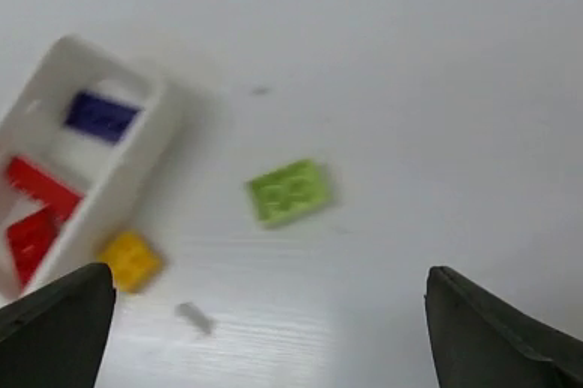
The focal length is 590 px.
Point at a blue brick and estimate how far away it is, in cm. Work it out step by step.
Pixel: (93, 116)
Edge pixels: (94, 134), (107, 99)
Size in the image = √((107 - 94)² + (134 - 99)²) = 37 px
Actual size ≈ 2.8 cm
Depth = focal length · actual size / size in the image = 590 · 2.8 / 37 = 44.6 cm
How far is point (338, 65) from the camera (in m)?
0.42
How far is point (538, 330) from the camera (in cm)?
9.9
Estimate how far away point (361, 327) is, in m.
0.38
